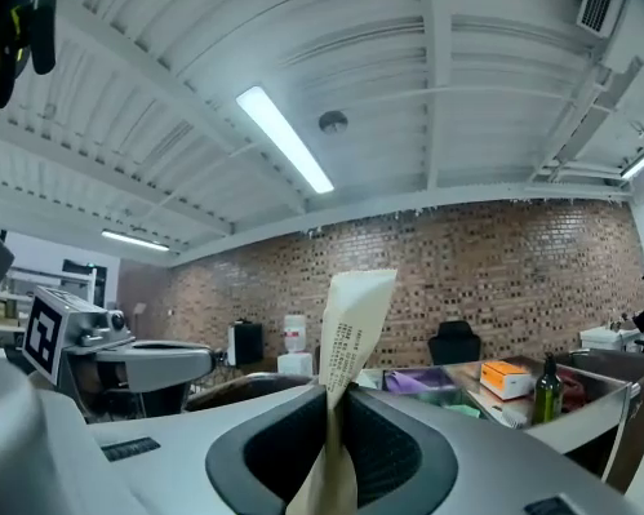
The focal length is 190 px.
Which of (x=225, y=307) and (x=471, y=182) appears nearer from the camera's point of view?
(x=471, y=182)

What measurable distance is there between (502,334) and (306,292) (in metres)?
3.176

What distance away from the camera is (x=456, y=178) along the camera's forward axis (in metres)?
2.994

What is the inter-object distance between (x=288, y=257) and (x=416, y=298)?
252.9 centimetres

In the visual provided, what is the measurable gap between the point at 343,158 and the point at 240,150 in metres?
1.544

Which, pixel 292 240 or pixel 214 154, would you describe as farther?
pixel 292 240

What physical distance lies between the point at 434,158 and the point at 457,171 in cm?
79.2

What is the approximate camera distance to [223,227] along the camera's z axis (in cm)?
493.4

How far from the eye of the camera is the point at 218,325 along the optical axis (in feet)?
14.061

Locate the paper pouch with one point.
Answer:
(350, 328)

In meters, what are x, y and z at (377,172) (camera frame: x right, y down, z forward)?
(0.943, -1.501, 3.290)

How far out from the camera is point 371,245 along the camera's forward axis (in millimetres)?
3190

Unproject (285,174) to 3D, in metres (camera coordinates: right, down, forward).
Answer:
(-0.661, -1.534, 3.556)

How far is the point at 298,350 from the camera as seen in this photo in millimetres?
3056

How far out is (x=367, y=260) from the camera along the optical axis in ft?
10.289

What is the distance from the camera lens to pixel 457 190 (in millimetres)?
2867

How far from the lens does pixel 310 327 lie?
3.247 m

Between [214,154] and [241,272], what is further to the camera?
[241,272]
